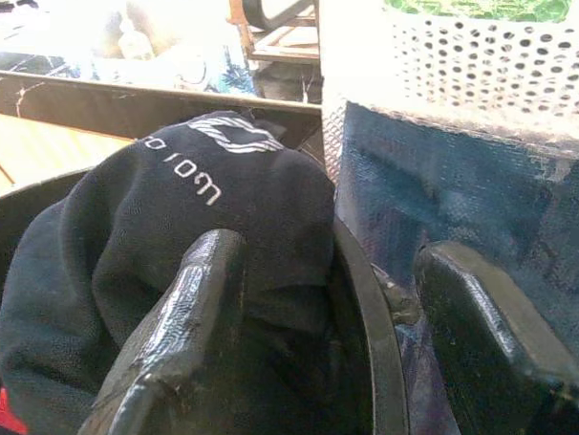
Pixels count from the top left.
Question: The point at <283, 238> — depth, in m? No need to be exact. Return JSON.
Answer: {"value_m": 0.15}

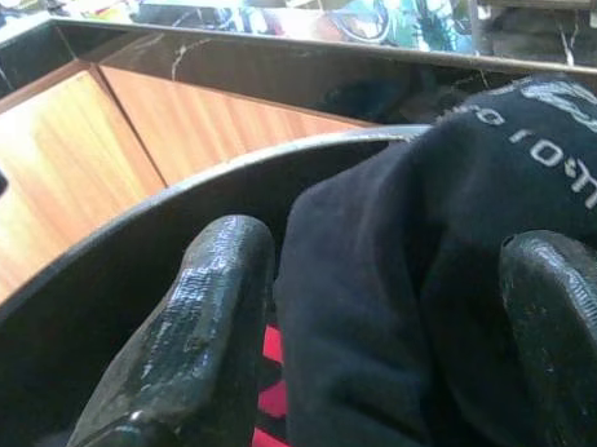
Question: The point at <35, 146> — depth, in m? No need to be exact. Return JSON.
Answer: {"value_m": 1.05}

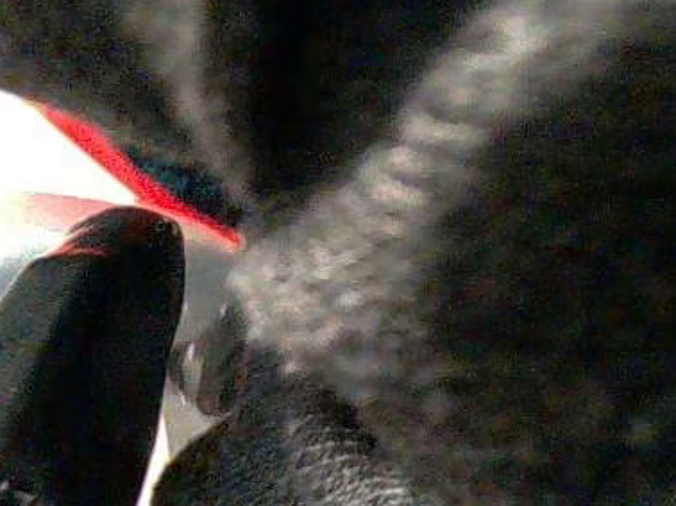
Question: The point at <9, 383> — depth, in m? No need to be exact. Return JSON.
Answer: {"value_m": 0.06}

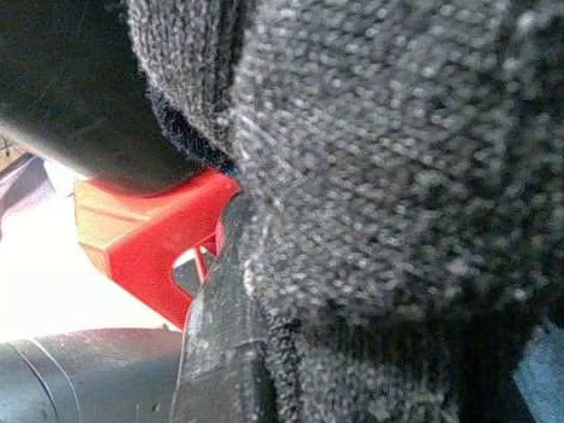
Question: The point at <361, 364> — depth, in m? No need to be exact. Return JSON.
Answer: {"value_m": 0.06}

